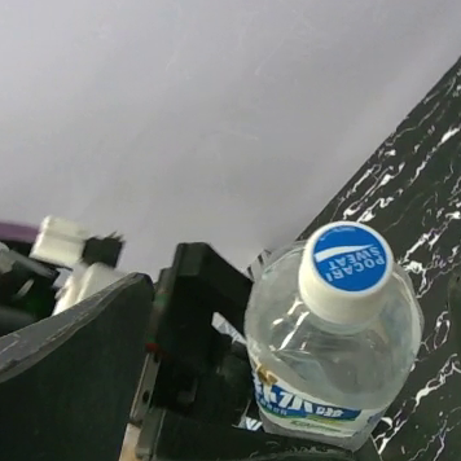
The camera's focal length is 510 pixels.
If the bottle seen at (333, 314) were nudged toward the picture's centre line, which way would it travel, right or left?

left

In standard image coordinates, is the x value of the bottle seen at (333, 314) less than half the image width?

no

